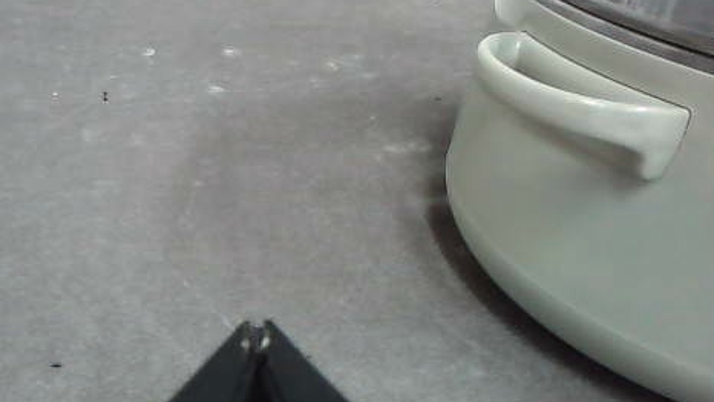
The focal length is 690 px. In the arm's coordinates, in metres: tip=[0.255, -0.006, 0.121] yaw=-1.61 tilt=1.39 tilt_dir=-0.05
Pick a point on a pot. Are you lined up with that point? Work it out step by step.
Pot: at (599, 204)
Spot straight below the gripper: below the image
Offset right in the image ≈ 0.117 m
Offset up in the image ≈ 0.101 m
Image right, in the arm's axes = (cos(yaw), sin(yaw)) = (cos(-1.61), sin(-1.61)) = (-0.039, -0.999)
Image up, in the arm's axes = (-sin(yaw), cos(yaw)) = (0.999, -0.039)
Move = offset right · image right + offset up · image up = 0.117 · (-0.039, -0.999) + 0.101 · (0.999, -0.039) = (0.096, -0.121) m
New position = tip + move = (0.255, -0.006) + (0.096, -0.121) = (0.351, -0.127) m
Distance to move = √(0.096² + (-0.121)²) = 0.154 m
Lined up (within 0.02 m)? 0.154 ≥ 0.02, so no
